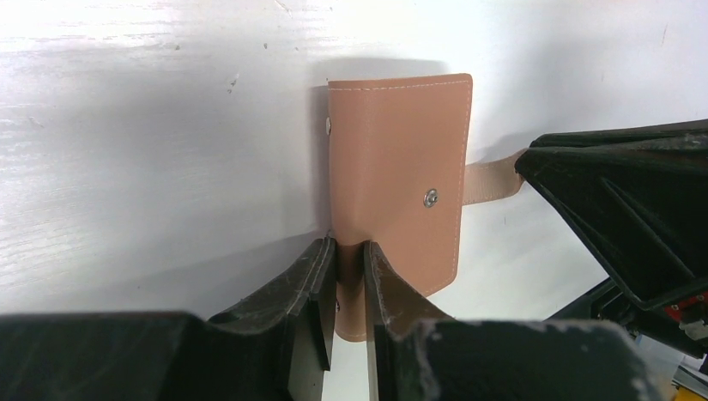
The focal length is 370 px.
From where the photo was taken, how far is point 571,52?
22.8 centimetres

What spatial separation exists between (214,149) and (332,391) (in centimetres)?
13.2

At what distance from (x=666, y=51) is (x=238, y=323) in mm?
391

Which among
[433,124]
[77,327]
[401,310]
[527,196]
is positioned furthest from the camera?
[527,196]

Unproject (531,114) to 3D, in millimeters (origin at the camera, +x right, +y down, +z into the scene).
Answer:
(106, -51, 219)

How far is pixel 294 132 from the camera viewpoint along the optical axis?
14.1 centimetres

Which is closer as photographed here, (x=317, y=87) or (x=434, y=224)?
(x=317, y=87)

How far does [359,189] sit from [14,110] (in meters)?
0.100

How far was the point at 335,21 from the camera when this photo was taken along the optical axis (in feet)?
0.459

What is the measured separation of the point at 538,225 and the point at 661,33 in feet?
0.628

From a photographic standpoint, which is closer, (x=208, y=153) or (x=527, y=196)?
(x=208, y=153)

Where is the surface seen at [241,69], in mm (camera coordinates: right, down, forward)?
(-38, -44, 126)

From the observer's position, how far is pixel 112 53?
0.106 meters

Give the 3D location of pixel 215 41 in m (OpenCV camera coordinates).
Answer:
(-0.044, -0.051, 0.120)

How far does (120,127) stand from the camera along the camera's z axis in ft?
0.364

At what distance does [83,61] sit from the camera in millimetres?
103

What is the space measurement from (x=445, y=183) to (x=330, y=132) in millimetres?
59

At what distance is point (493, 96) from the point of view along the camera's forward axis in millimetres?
197

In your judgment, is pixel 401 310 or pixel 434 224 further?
pixel 434 224

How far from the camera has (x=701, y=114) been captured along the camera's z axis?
14.90 inches

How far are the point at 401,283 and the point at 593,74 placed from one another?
9.39 inches

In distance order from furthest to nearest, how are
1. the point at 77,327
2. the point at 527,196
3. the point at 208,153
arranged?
the point at 527,196 → the point at 208,153 → the point at 77,327

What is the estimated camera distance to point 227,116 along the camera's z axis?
0.416 ft
